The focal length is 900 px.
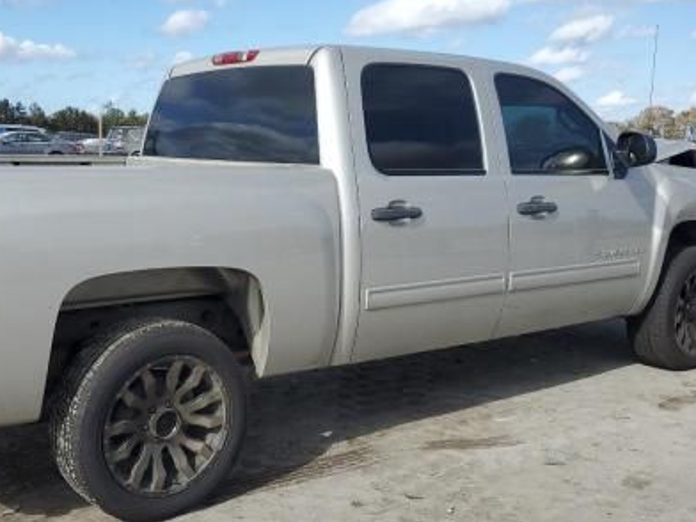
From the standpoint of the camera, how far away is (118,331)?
3.43m

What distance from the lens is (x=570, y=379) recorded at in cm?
590

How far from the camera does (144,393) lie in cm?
347

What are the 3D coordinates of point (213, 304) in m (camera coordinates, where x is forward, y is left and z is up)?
(3.92, 0.59, -0.19)

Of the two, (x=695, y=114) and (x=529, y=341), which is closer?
(x=529, y=341)

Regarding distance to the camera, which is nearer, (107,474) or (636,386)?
(107,474)

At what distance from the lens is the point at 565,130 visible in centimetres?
525

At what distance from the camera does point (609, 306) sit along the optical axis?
215 inches

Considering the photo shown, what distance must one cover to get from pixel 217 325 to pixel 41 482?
1.06m

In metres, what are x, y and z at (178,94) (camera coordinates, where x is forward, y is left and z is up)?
(4.96, 0.94, 0.92)

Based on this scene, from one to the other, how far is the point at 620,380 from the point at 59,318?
12.5ft

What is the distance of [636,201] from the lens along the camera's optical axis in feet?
18.1

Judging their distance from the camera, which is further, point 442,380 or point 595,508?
point 442,380

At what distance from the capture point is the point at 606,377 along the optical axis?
234 inches

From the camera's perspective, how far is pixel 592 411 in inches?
205

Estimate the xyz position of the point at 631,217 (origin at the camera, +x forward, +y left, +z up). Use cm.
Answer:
(545, -165, 25)

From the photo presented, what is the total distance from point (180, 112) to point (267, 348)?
1720 mm

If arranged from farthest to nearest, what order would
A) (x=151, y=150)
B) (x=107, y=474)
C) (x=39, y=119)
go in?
(x=39, y=119)
(x=151, y=150)
(x=107, y=474)

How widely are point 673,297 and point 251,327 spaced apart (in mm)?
3128

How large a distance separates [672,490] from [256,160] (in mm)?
2408

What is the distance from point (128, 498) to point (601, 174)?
3321mm

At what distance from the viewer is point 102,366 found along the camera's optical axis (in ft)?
10.7

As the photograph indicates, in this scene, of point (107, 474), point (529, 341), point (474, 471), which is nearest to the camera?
point (107, 474)
